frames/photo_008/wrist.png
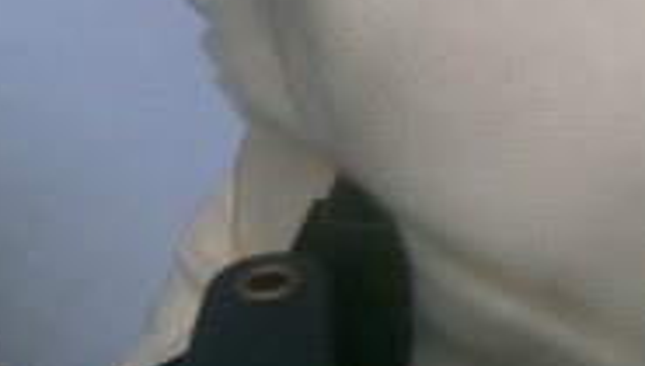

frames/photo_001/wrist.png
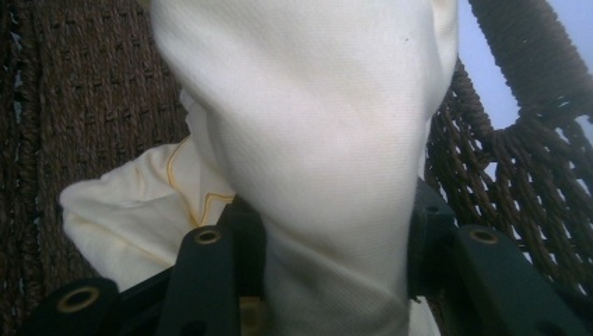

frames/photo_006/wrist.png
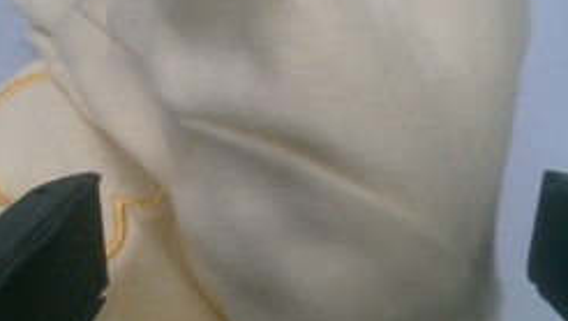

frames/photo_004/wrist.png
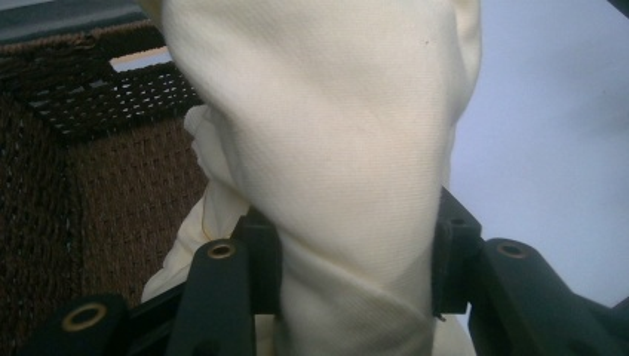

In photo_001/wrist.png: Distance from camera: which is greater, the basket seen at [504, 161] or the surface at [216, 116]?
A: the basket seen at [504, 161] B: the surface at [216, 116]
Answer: A
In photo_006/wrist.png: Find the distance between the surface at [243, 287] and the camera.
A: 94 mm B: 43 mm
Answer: A
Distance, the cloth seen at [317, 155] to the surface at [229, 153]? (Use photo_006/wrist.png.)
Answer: 16 mm
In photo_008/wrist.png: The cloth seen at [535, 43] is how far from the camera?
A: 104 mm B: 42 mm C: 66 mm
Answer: C
